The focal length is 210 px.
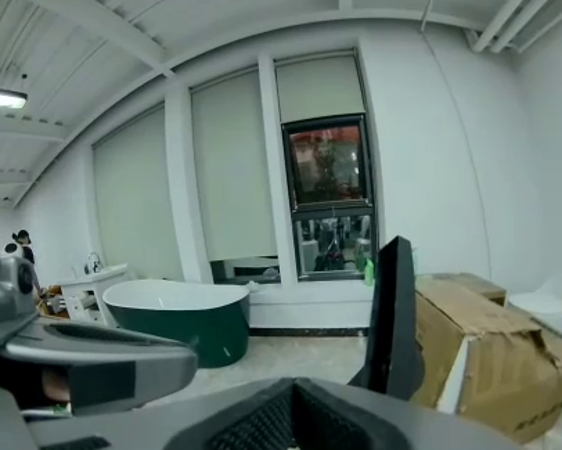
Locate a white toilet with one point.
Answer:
[550, 303]

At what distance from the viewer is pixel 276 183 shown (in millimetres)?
1684

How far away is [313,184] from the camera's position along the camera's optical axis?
6.173 ft

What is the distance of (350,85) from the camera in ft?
5.61

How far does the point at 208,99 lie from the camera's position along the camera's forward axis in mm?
1992

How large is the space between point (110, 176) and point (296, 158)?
7.644 ft

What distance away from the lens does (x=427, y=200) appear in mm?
1370

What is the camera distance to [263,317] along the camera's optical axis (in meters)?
1.73

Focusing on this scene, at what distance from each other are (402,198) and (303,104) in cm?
117.0

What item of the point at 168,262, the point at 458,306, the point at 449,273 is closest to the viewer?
the point at 458,306

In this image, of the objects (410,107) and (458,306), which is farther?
(410,107)

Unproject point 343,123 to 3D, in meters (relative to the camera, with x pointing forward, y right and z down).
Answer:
(1.786, 0.536, -0.910)

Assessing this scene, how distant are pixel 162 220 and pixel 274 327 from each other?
1.56 meters

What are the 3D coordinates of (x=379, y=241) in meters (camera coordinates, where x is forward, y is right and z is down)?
(1.611, 0.811, 0.115)

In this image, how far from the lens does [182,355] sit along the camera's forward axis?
9.4 centimetres

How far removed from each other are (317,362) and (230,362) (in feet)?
2.17

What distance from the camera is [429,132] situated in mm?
1369

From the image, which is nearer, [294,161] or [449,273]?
[449,273]
